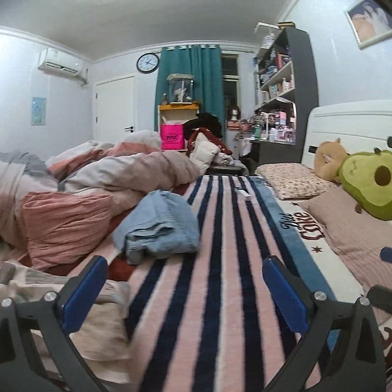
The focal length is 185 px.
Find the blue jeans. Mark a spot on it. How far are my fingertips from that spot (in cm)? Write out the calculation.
Where the fingertips would meet: pixel (185, 251), depth ≈ 13.1 cm
Blue jeans: pixel (160, 226), depth ≈ 45.1 cm
Ahead = object depth − fingertip depth = 45.1 − 13.1 = 32.0 cm
Right of the fingertips ≈ -6.1 cm
Down from the fingertips ≈ 2.3 cm
Distance = √(ahead² + right² + down²) = √(32.0² + (-6.1)² + 2.3²) = 32.7 cm
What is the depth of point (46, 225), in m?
0.384
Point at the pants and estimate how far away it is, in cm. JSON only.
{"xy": [101, 326], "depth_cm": 16.6}
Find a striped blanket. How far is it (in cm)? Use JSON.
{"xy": [217, 271], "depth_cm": 41.7}
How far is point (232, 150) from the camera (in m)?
2.960
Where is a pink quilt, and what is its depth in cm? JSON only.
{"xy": [66, 205], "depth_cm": 42.9}
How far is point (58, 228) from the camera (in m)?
0.404
